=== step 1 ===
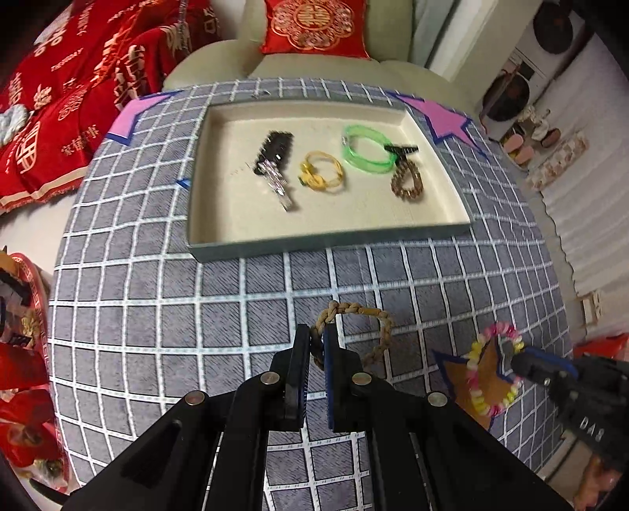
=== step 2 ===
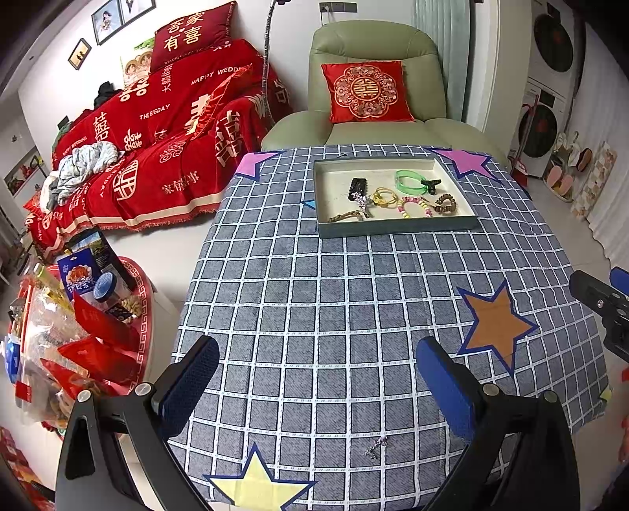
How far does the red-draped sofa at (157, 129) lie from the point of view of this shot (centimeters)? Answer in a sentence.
The red-draped sofa at (157, 129) has a depth from the camera of 125.3 centimetres.
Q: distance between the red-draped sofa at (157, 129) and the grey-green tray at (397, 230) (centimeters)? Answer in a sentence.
The distance separating the red-draped sofa at (157, 129) and the grey-green tray at (397, 230) is roughly 181.3 centimetres.
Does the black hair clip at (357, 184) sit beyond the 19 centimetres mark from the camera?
Yep
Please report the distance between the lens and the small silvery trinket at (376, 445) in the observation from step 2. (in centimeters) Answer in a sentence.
The small silvery trinket at (376, 445) in the observation from step 2 appears at a camera distance of 21.3 centimetres.
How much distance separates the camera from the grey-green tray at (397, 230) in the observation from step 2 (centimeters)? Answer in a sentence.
In camera coordinates, the grey-green tray at (397, 230) in the observation from step 2 has a depth of 39.2 centimetres.
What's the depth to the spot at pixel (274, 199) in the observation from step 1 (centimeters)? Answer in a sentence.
From the lens, the spot at pixel (274, 199) in the observation from step 1 is about 23.4 centimetres away.
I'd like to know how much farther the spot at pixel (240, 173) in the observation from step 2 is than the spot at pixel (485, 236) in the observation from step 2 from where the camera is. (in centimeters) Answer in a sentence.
The spot at pixel (240, 173) in the observation from step 2 is farther from the camera than the spot at pixel (485, 236) in the observation from step 2 by 18.8 centimetres.
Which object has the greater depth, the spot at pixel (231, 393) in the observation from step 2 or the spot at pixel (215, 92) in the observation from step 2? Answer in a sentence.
Given the spot at pixel (231, 393) in the observation from step 2 and the spot at pixel (215, 92) in the observation from step 2, the farther one from the lens is the spot at pixel (215, 92) in the observation from step 2.
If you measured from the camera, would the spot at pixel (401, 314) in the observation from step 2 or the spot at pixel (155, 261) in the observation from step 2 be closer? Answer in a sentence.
Depth-wise, of the spot at pixel (401, 314) in the observation from step 2 and the spot at pixel (155, 261) in the observation from step 2, the nearer is the spot at pixel (401, 314) in the observation from step 2.
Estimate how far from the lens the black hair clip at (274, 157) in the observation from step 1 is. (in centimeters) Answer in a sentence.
The depth of the black hair clip at (274, 157) in the observation from step 1 is 24.4 centimetres.
